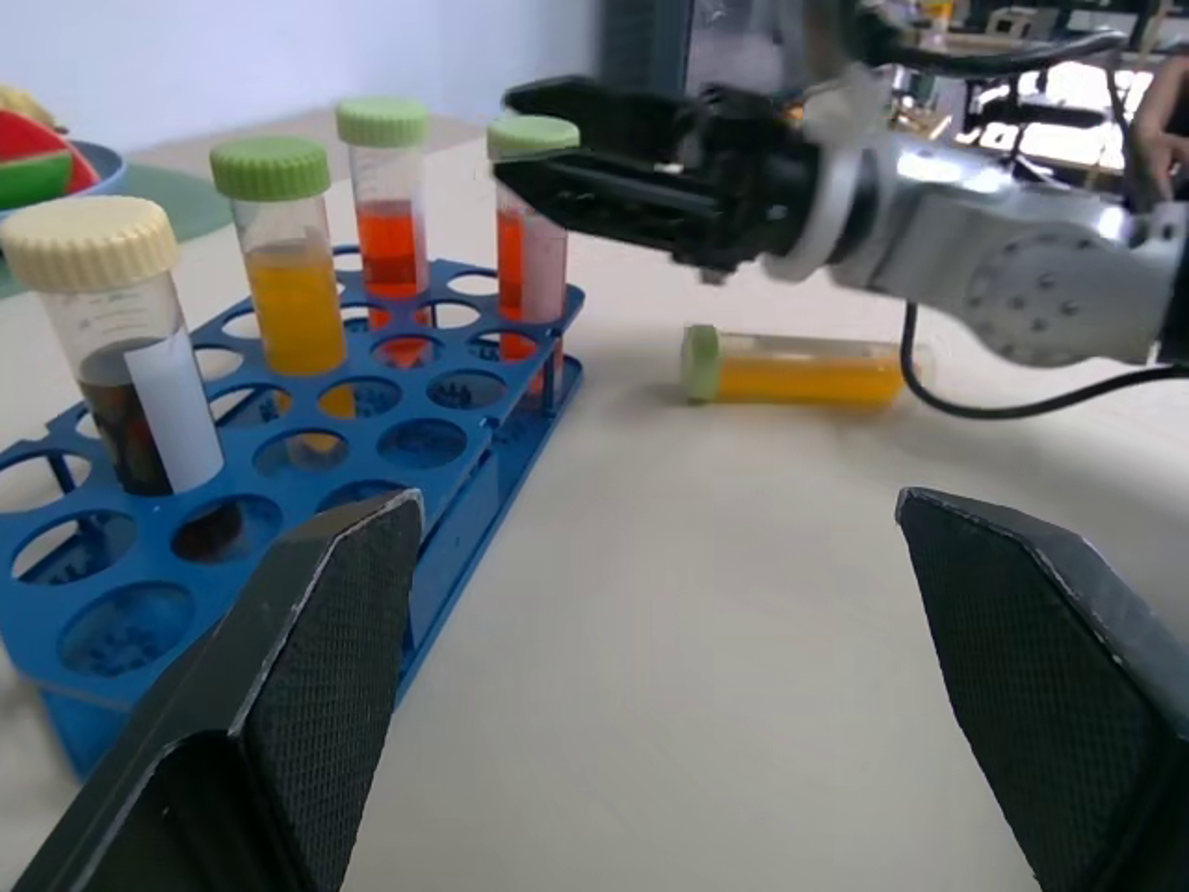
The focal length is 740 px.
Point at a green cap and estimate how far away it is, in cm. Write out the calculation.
Pixel: (266, 168)
Edges: (215, 173), (328, 164)
Size in the image = √((328 - 215)² + (173 - 164)²) = 113 px
True size ≈ 3.2 cm
Distance from the camera = focal length · true size / size in the image = 740 · 3.2 / 113 = 21.0 cm
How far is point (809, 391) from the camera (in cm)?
34.3
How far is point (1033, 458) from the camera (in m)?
0.312
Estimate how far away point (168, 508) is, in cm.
19.8
